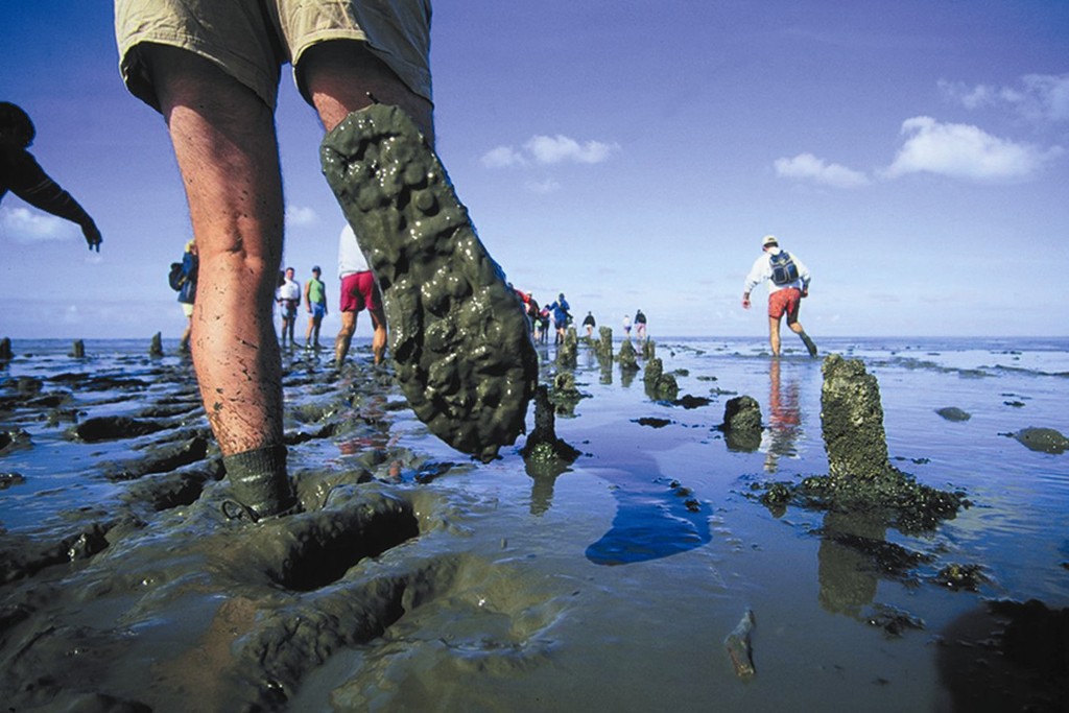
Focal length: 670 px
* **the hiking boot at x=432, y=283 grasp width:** 102 millimeters.
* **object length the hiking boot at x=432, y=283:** 312 millimeters.
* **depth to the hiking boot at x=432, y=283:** 582 millimeters.
